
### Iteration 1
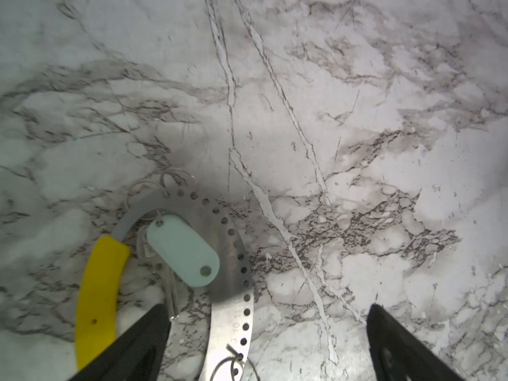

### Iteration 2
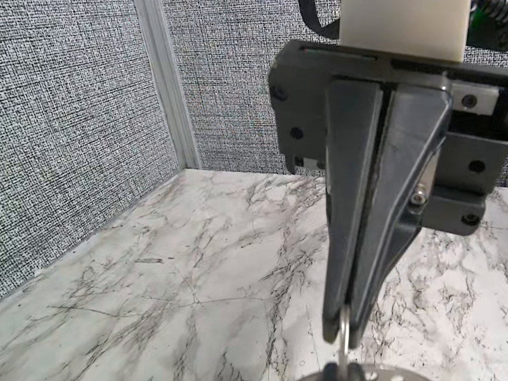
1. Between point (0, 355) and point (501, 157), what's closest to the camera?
point (501, 157)
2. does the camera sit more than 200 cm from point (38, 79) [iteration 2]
no
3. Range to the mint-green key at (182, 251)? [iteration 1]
roughly 12.8 cm
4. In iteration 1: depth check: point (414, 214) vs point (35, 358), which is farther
point (414, 214)
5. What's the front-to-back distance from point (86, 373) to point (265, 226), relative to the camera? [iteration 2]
roughly 17.4 cm
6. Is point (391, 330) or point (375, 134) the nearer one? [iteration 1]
point (391, 330)
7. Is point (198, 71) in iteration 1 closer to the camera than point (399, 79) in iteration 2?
no
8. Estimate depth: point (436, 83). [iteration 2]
roughly 11.4 cm
